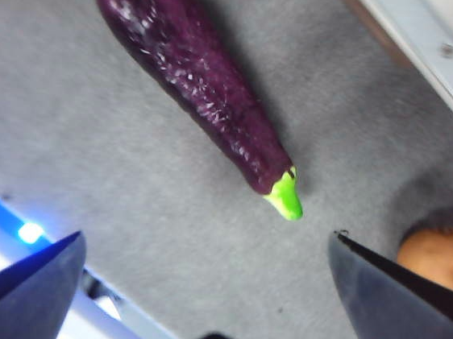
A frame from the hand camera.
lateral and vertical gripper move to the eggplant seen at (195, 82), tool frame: Left: 0.8 centimeters, up: 4.6 centimeters.
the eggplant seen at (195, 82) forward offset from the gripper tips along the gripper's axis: 8.7 centimeters.
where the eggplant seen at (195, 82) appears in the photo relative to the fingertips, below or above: Above.
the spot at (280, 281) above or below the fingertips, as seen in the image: Below.
